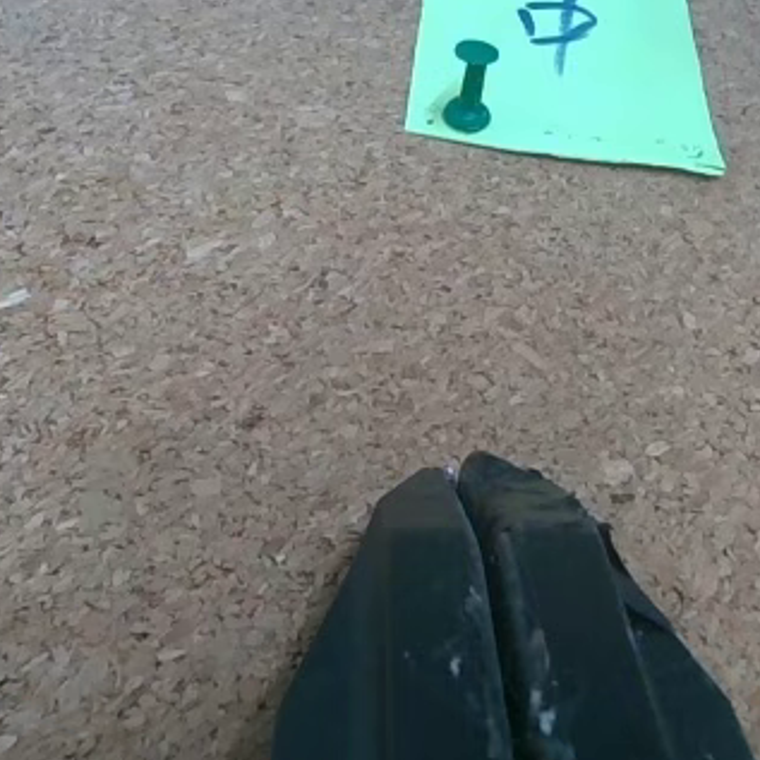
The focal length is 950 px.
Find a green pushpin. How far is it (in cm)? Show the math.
Position in the image: (466, 89)
Endpoints: (464, 133), (474, 42)
Apparent size = sqrt((474 - 464)**2 + (133 - 42)**2) = 92 px
Physical size ~ 1.4 cm
Depth = focal length * physical size / apparent size = 950 * 1.4 / 92 = 14.5 cm
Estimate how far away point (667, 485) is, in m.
0.112
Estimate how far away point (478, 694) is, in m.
0.064
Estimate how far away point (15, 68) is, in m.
0.146
